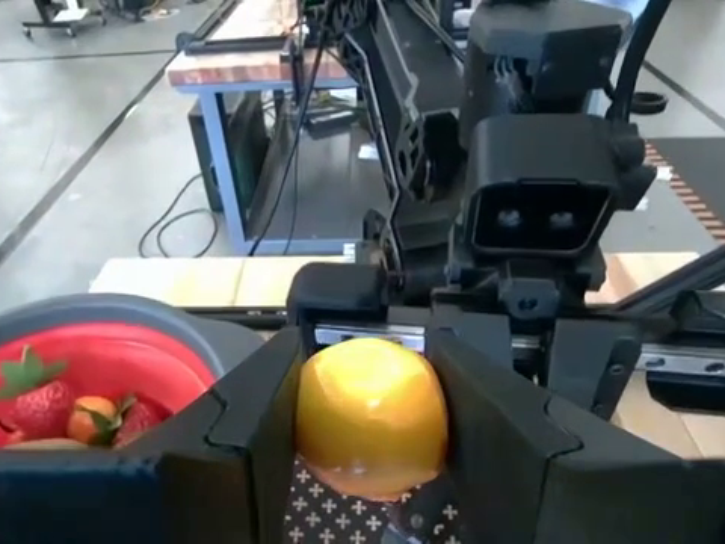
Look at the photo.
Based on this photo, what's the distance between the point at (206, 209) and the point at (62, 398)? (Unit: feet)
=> 6.9 feet
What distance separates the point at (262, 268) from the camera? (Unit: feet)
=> 2.0 feet
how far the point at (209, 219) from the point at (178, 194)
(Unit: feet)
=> 1.0 feet
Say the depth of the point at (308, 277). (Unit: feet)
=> 0.7 feet
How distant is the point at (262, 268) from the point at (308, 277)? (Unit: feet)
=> 1.4 feet
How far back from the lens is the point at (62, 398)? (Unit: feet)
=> 0.8 feet
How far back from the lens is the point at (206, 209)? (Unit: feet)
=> 7.4 feet
